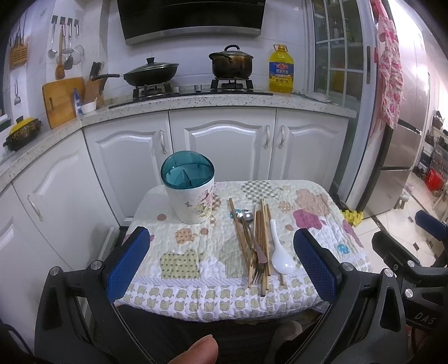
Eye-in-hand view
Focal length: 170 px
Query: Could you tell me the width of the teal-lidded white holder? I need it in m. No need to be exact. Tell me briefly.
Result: It's about 0.11 m across.
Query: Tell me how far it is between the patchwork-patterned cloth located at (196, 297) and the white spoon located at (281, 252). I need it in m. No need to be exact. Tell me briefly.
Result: I'd say 0.19 m.
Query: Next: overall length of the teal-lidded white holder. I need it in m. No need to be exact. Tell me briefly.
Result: Roughly 0.18 m.
